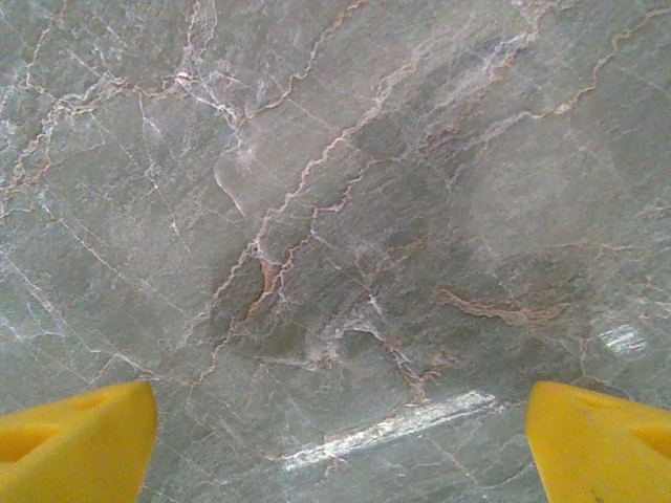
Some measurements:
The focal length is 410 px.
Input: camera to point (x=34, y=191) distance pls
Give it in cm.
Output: 11.1 centimeters
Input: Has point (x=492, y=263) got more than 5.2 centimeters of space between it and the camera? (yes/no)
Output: yes
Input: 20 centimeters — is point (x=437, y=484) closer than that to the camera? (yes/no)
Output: yes
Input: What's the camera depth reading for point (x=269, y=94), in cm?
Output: 9.5 centimeters
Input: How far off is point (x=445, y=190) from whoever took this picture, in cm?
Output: 9.3 centimeters
